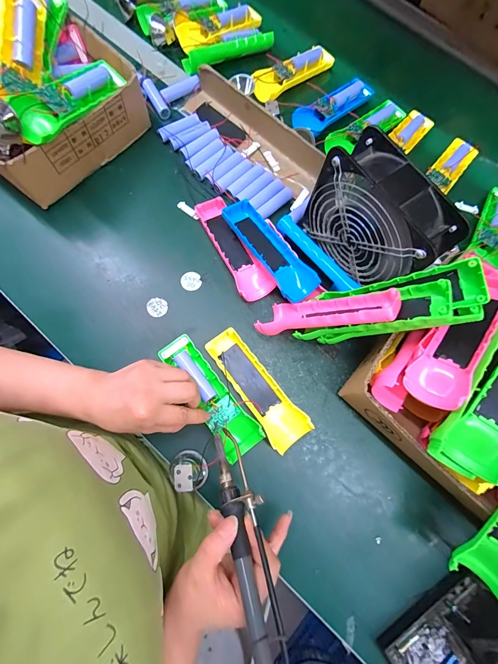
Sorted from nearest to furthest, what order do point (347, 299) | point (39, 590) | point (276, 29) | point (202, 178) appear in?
point (39, 590)
point (347, 299)
point (202, 178)
point (276, 29)

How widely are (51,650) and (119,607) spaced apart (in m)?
0.037

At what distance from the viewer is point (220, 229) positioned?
16.51 inches

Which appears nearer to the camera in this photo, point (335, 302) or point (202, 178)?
point (335, 302)

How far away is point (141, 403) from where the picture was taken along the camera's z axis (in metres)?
0.265

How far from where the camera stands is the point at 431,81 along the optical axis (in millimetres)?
621

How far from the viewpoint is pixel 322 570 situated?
0.325 meters

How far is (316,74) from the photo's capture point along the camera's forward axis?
0.511 m

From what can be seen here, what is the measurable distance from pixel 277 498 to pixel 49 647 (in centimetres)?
24.4

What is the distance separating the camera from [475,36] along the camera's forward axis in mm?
537

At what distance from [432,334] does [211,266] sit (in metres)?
0.277

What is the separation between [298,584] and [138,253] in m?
0.444

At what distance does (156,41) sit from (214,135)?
0.226 meters

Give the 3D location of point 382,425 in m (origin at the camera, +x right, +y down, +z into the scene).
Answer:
(0.148, 0.104, 0.329)

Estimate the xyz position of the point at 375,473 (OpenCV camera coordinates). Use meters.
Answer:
(0.151, 0.169, 0.354)

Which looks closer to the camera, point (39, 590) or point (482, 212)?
point (39, 590)

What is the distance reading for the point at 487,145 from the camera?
64.1 cm

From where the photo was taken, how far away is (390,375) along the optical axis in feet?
0.972

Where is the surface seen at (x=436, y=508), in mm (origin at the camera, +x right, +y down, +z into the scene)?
(224, 210, 353)

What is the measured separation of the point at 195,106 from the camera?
0.477 m

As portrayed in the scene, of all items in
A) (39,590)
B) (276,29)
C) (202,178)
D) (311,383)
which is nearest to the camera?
(39,590)

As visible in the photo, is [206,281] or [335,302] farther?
[206,281]

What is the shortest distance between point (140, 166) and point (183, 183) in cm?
7.3
